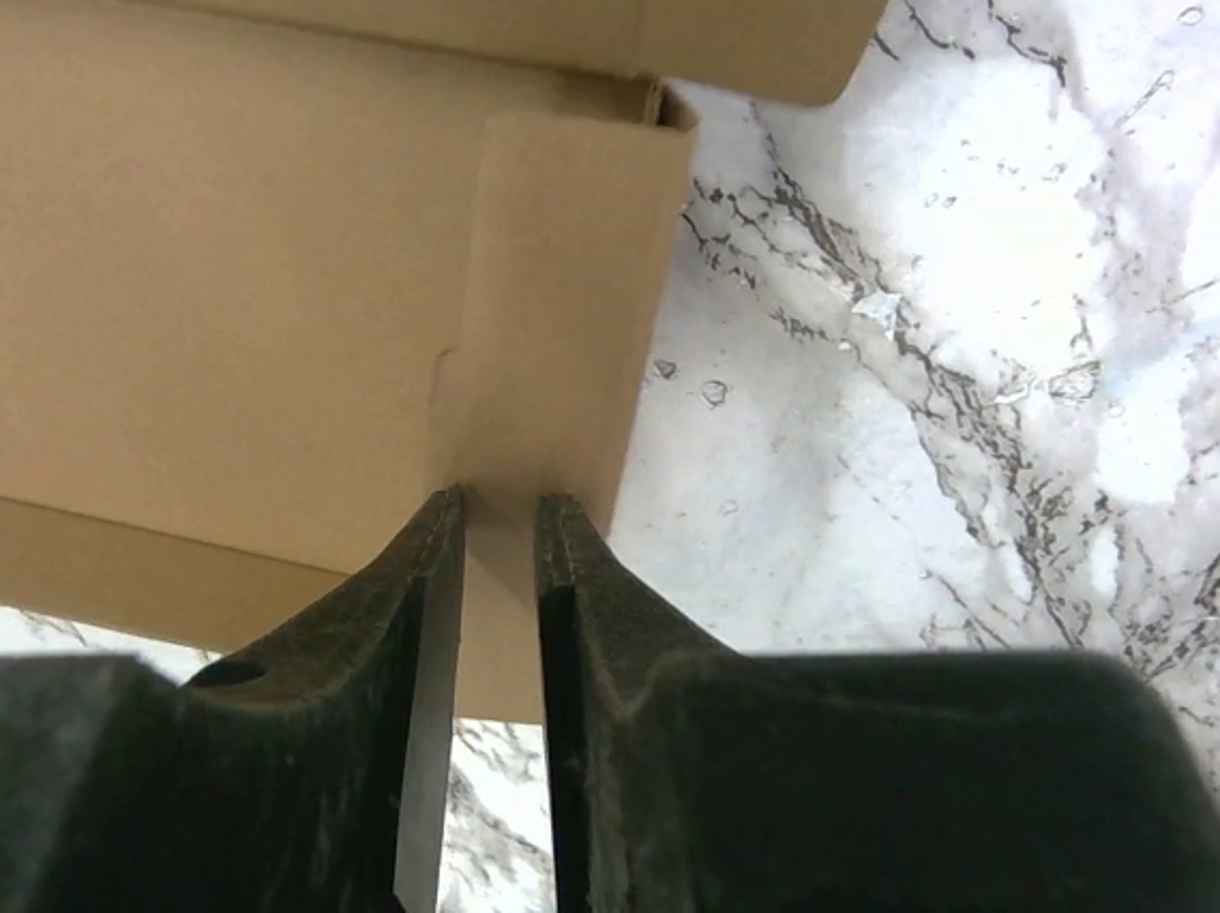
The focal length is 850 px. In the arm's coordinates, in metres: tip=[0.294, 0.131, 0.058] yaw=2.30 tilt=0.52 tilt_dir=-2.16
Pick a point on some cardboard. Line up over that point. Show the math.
Cardboard: at (779, 22)
Going straight down, the gripper lands at: (504, 491)
Offset right in the image ~ 0.041 m
Offset up in the image ~ 0.077 m
Image right, in the arm's axes = (cos(yaw), sin(yaw)) = (cos(2.30), sin(2.30)) = (-0.666, 0.746)
Image up, in the arm's axes = (-sin(yaw), cos(yaw)) = (-0.746, -0.666)
Move = offset right * image right + offset up * image up = 0.041 * (-0.666, 0.746) + 0.077 * (-0.746, -0.666) = (-0.085, -0.021) m
Target = tip + move = (0.294, 0.131) + (-0.085, -0.021) = (0.209, 0.110) m
Length of the move = sqrt((-0.085)**2 + (-0.021)**2) = 0.088 m
Lined up to begin with (within 0.02 m)? 0.088 >= 0.02, so no
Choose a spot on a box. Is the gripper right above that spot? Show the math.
Box: at (217, 279)
Going straight down, the gripper lands at: (504, 491)
Offset right in the image ~ -0.068 m
Offset up in the image ~ 0.029 m
Image right, in the arm's axes = (cos(yaw), sin(yaw)) = (cos(2.30), sin(2.30)) = (-0.666, 0.746)
Image up, in the arm's axes = (-sin(yaw), cos(yaw)) = (-0.746, -0.666)
Move = offset right * image right + offset up * image up = -0.068 * (-0.666, 0.746) + 0.029 * (-0.746, -0.666) = (0.024, -0.070) m
Target = tip + move = (0.294, 0.131) + (0.024, -0.070) = (0.318, 0.061) m
Length of the move = sqrt(0.024**2 + (-0.070)**2) = 0.074 m
Lined up (within 0.02 m)? 0.074 >= 0.02, so no
